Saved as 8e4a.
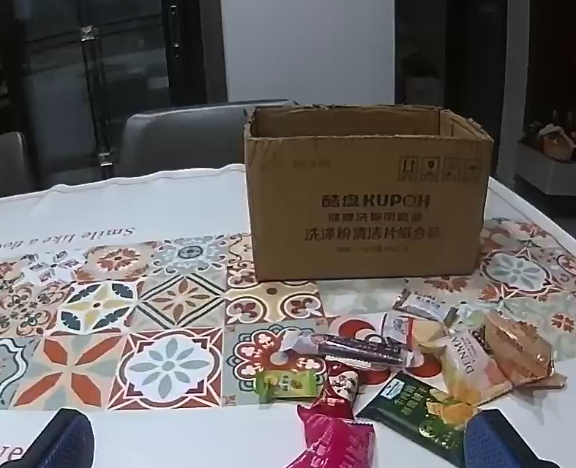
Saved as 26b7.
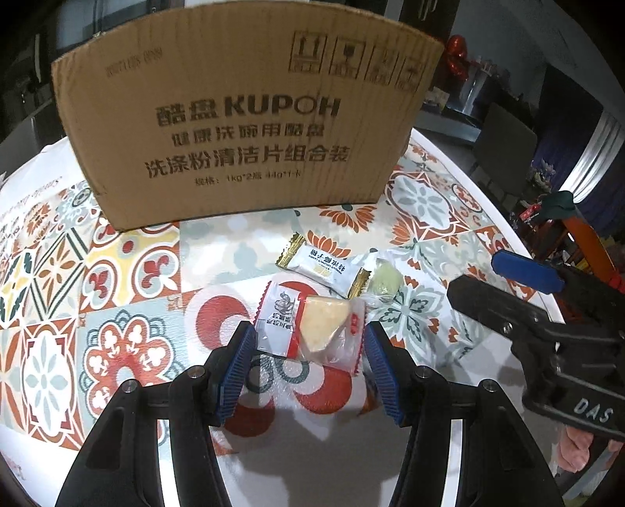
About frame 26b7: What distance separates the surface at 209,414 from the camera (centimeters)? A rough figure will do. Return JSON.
{"result_cm": 6}
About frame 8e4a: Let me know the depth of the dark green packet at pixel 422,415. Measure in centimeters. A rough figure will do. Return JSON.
{"result_cm": 27}
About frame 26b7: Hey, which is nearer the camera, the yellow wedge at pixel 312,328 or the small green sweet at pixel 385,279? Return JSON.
{"result": "yellow wedge"}
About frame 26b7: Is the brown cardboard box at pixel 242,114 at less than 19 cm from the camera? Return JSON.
{"result": true}
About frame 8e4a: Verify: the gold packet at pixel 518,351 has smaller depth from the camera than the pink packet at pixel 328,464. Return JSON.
{"result": false}
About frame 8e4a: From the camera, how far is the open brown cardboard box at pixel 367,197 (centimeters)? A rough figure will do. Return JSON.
{"result_cm": 41}
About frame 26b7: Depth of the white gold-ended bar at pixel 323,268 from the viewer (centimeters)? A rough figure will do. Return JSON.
{"result_cm": 15}
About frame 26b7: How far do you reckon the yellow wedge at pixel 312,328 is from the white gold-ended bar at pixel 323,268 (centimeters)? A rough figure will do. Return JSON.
{"result_cm": 4}
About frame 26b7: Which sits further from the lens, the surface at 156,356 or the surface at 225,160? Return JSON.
{"result": "surface at 225,160"}
